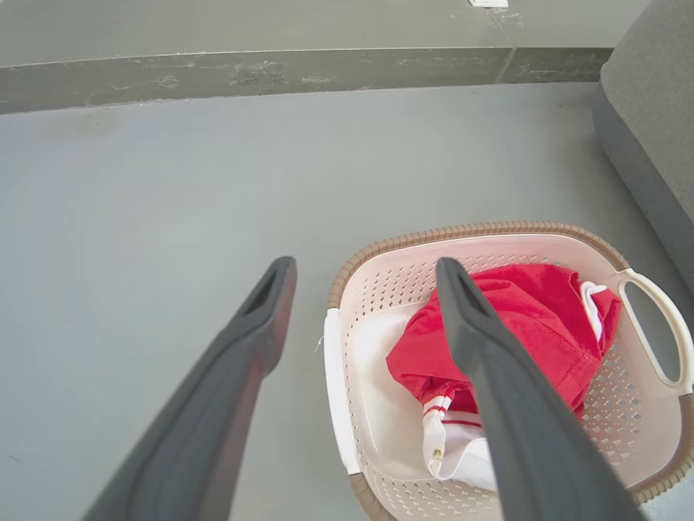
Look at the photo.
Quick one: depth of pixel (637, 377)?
~0.306 m
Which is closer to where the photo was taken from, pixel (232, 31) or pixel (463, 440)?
Pixel (463, 440)
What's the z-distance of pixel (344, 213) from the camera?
~0.485 m
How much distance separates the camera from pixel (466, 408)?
~0.307 m
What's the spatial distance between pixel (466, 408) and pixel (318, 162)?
~0.374 m
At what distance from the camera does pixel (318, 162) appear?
~0.518 m
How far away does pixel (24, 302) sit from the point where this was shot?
~0.402 m
